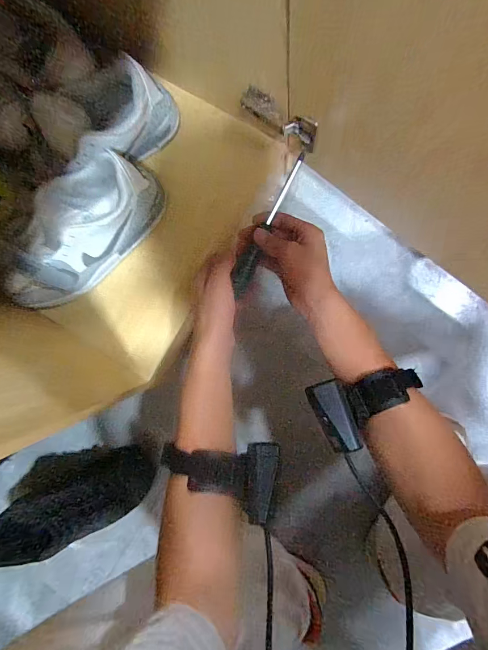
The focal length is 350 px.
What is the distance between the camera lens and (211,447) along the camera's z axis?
341 millimetres

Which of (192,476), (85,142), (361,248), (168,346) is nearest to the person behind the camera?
(192,476)

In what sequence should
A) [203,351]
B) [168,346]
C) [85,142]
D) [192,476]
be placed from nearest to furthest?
[192,476] < [203,351] < [85,142] < [168,346]

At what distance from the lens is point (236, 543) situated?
0.32 metres

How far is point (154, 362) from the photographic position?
512 millimetres

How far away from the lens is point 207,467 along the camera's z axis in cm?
33.1

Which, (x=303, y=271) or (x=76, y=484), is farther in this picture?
(x=76, y=484)

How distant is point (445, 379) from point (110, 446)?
22.44 inches

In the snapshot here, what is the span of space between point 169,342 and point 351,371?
26.3 centimetres

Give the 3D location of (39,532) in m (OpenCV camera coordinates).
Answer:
(-0.324, 0.328, 0.561)

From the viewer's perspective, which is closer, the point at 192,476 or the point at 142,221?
the point at 192,476

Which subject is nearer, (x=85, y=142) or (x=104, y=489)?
(x=85, y=142)

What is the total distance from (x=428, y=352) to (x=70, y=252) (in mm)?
545

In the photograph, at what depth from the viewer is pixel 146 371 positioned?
1.679 ft

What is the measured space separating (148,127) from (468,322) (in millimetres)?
541

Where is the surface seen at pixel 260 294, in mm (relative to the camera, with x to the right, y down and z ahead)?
(26, -51, 579)

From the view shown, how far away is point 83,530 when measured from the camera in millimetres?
585

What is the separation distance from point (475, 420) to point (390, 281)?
253mm

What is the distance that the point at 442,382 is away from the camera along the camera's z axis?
57.0 centimetres

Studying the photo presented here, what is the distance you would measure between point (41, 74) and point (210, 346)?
0.41m

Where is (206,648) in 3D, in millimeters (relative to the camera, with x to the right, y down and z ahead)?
(-27, 233, 256)

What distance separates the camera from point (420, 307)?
566mm

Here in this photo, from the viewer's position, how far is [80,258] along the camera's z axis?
0.46 m
